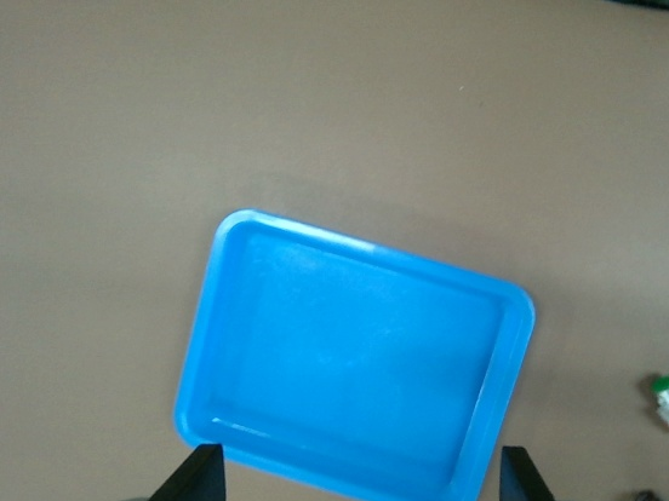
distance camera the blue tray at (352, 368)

It's 51.2 cm away.

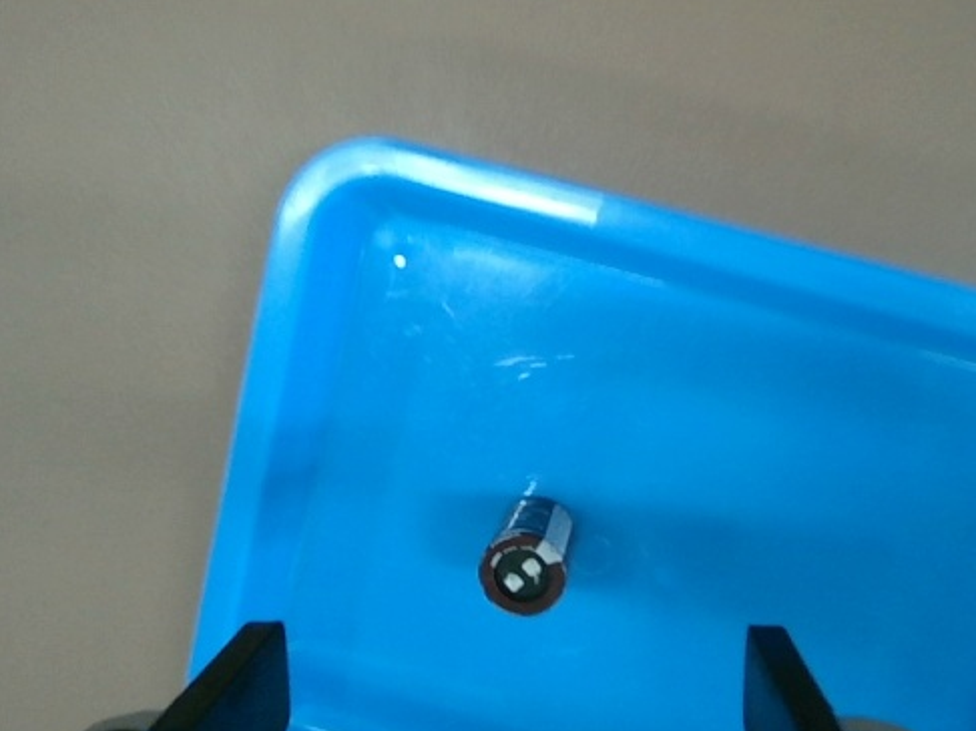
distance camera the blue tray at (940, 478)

It's 29.0 cm away.

